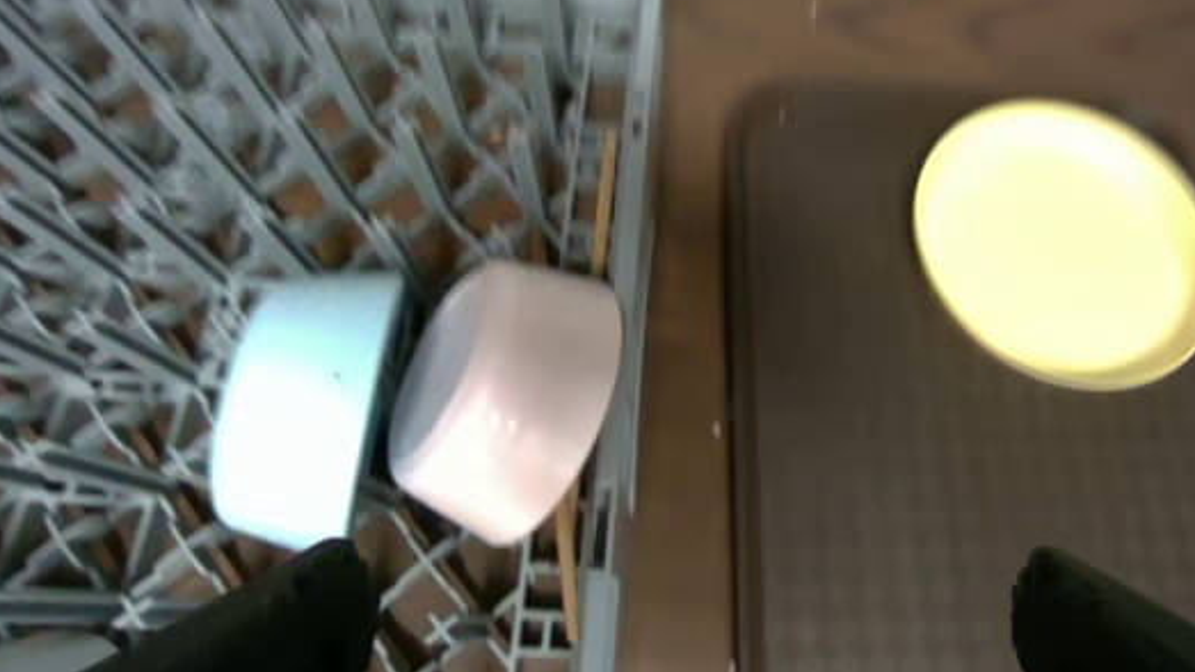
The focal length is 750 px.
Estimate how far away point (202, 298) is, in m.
0.377
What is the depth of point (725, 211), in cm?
44.2
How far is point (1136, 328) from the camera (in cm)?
43.0
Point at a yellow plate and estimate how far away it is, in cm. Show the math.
Position in the image: (1065, 227)
Opposite edges: (952, 128), (1185, 360)
Span in pixels = sqrt((1185 - 952)^2 + (360 - 128)^2) = 329 px
Physical span ≈ 18.7 cm
Depth = focal length * physical span / span in pixels = 750 * 18.7 / 329 = 42.6 cm
